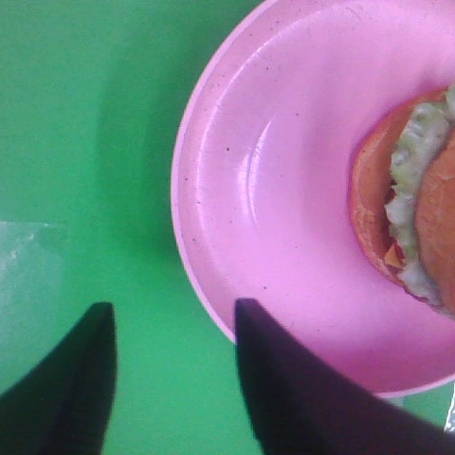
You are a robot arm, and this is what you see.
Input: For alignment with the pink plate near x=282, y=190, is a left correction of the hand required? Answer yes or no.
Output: No
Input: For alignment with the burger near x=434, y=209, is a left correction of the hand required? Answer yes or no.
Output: No
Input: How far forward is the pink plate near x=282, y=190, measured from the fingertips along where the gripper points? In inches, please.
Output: 4.7
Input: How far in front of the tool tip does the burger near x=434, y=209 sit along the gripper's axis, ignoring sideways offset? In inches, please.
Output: 2.8
